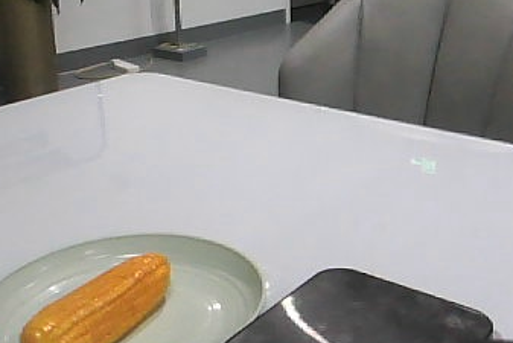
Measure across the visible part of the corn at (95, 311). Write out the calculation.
Real span ≈ 4.3 cm
Edges: (78, 289), (117, 340)
Span in pixels = sqrt((117 - 78)^2 + (340 - 289)^2) = 64 px
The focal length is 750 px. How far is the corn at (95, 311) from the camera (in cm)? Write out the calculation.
Distance = focal length * real span / span in pixels = 750 * 4.3 / 64 = 50.4 cm
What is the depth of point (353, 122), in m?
1.001
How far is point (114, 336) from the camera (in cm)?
50.5
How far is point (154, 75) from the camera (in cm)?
121.6
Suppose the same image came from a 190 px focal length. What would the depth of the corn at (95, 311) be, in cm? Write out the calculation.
Distance = focal length * real span / span in pixels = 190 * 4.3 / 64 = 12.8 cm
